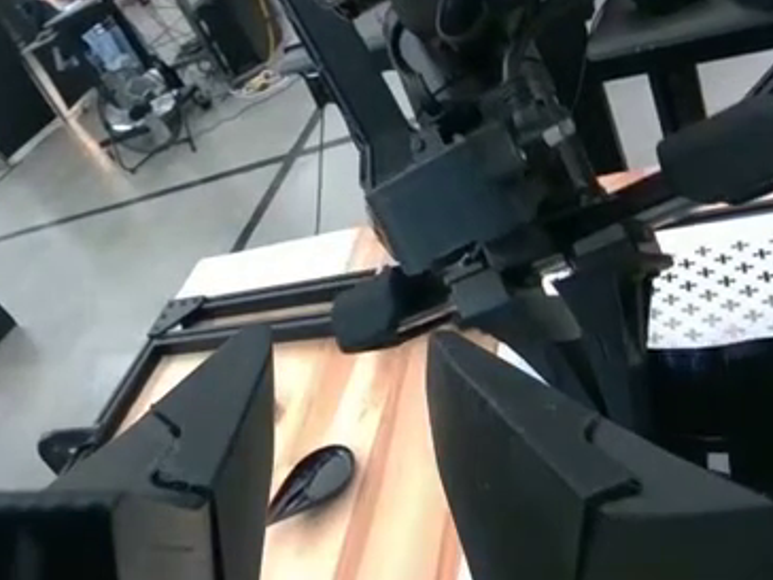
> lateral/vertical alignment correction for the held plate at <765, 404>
162 millimeters right, 87 millimeters down
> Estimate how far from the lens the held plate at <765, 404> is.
~249 millimeters
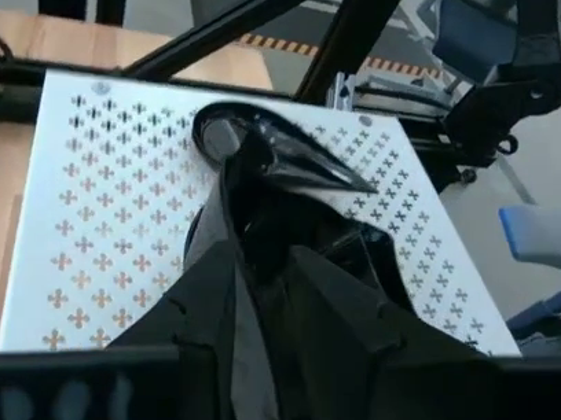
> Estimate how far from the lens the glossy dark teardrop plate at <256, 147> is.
~222 millimeters
